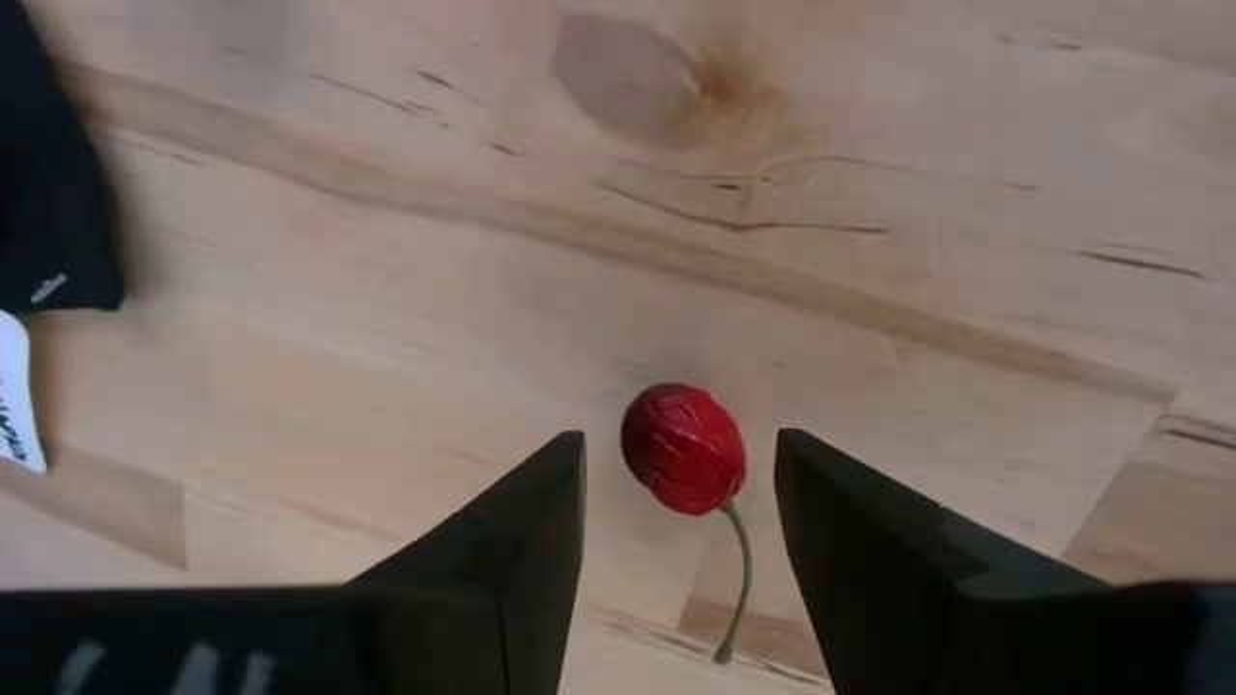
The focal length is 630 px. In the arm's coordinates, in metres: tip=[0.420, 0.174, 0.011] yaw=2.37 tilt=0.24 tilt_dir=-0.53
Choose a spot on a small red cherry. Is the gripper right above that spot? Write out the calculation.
Small red cherry: at (680, 448)
Going straight down, the gripper lands at: (686, 457)
Gap right in the picture ≈ -0.001 m
Gap up in the picture ≈ 0.001 m
Picture right, in the arm's axes = (cos(yaw), sin(yaw)) = (cos(2.37), sin(2.37)) = (-0.717, 0.697)
Picture up, in the arm's axes = (-sin(yaw), cos(yaw)) = (-0.697, -0.717)
Move = gap right × picture right + gap up × picture up = -0.001 × (-0.717, 0.697) + 0.001 × (-0.697, -0.717) = (0.000, -0.001) m
Target = tip + move = (0.420, 0.174) + (0.000, -0.001) = (0.420, 0.173) m
Distance to move = √(0.000² + (-0.001)²) = 0.001 m
Lined up (within 0.02 m)? 0.001 < 0.02, so yes
